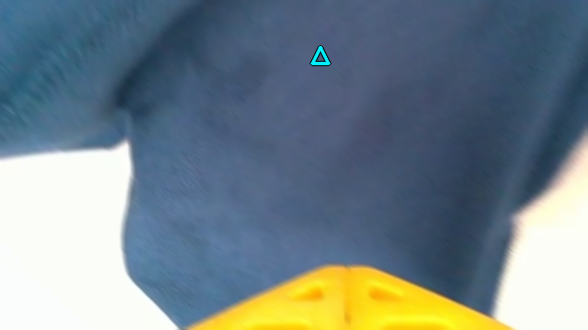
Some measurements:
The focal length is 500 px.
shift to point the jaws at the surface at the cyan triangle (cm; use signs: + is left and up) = 0.7, 2.2
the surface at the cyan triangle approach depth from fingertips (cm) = 6.8
